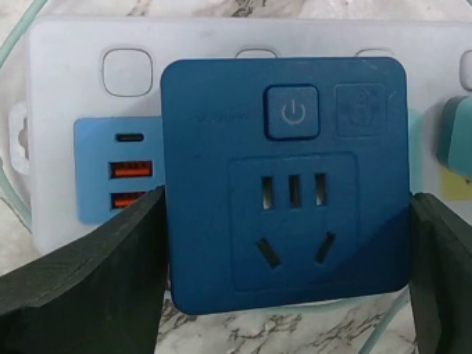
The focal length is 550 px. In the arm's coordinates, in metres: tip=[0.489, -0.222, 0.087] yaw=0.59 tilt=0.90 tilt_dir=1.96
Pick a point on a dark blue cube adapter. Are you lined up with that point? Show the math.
Dark blue cube adapter: pixel (288, 157)
Where the gripper would land if lowered straight down: (293, 206)
Error right in the image: about -0.006 m
Error up in the image: about 0.015 m
Image right, in the arm's axes = (cos(yaw), sin(yaw)) = (cos(0.59), sin(0.59)) = (0.831, 0.556)
Image up, in the arm's axes = (-sin(yaw), cos(yaw)) = (-0.556, 0.831)
Move = error right * image right + error up * image up = -0.006 * (0.831, 0.556) + 0.015 * (-0.556, 0.831) = (-0.013, 0.009) m
Goal = tip + move = (0.489, -0.222) + (-0.013, 0.009) = (0.476, -0.213) m
Distance to move = sqrt((-0.013)^2 + 0.009^2) = 0.016 m
Lined up (within 0.02 m)? 0.016 < 0.02, so yes
